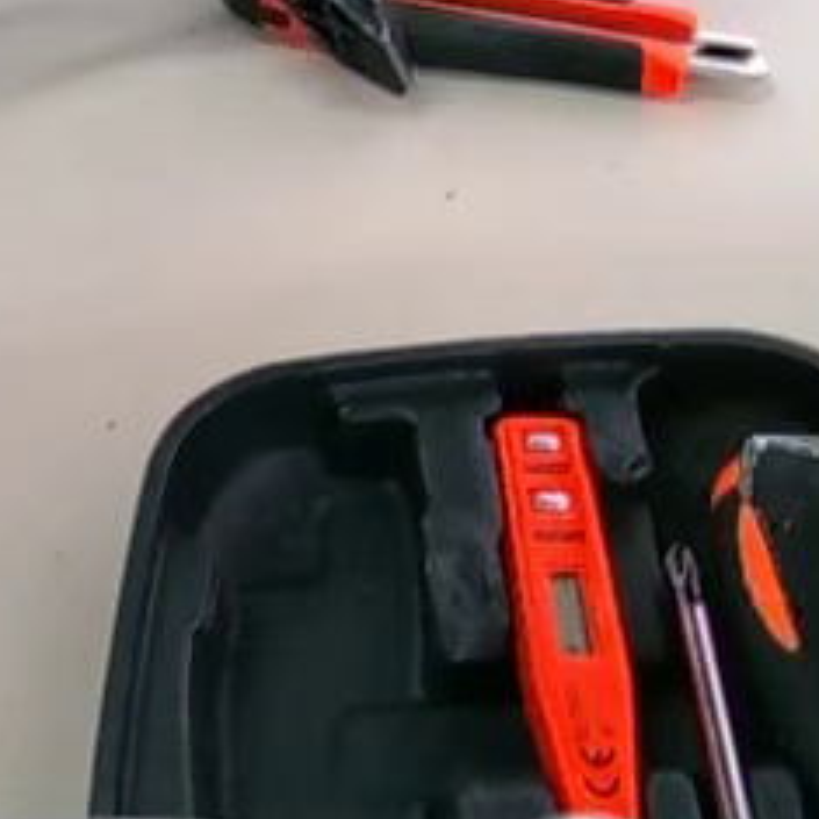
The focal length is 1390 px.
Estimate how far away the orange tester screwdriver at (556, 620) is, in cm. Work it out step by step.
Actual size ~ 1.9 cm
Edges: (513, 629), (619, 609)
Size in pixels = sqrt((619 - 513)**2 + (629 - 609)**2) = 108 px
Depth = focal length * actual size / size in pixels = 1390 * 1.9 / 108 = 24.5 cm
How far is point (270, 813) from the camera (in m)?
0.231
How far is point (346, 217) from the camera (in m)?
0.347
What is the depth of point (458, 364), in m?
0.270
